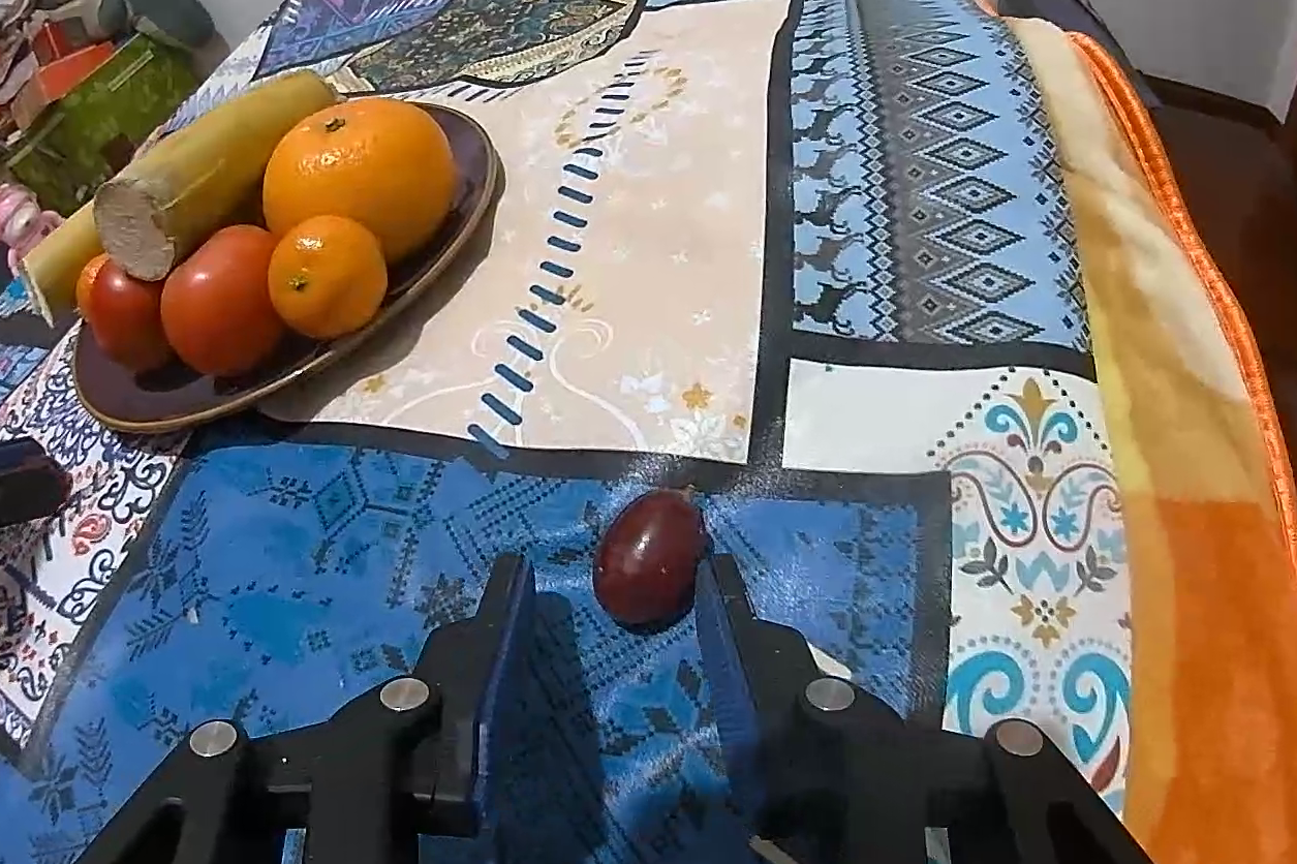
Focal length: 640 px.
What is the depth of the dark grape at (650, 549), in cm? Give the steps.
Physical span ≈ 2.8 cm
Edges: (628, 626), (668, 489)
Span in the image = √((668 - 628)² + (626 - 489)²) = 143 px
Depth = focal length × physical span / span in the image = 640 × 2.8 / 143 = 12.5 cm
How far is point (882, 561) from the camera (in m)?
0.118
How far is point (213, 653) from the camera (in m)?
0.132
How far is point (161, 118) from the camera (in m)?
1.203
